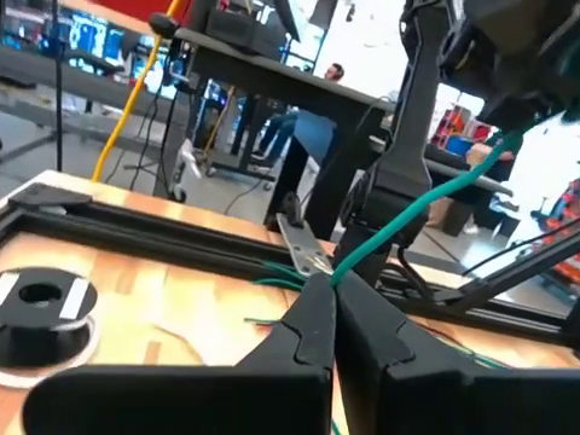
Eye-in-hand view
Can you see whether pixel (253, 157) or pixel (4, 405) is farther from the camera? Reply in plain English.
Pixel (253, 157), it's more distant.
Where along the depth axis is pixel (183, 169), counting from the camera (millimeters)? Reply in plain English.
Close to 2403 millimetres.
How far into the scene is pixel (396, 334), counting from the camera (millimeters)? Reply in plain English.
Roughly 68 millimetres.
How far from the camera would you say pixel (499, 328) is (millimeters)? Reply in plain English.
Estimated at 520 millimetres.
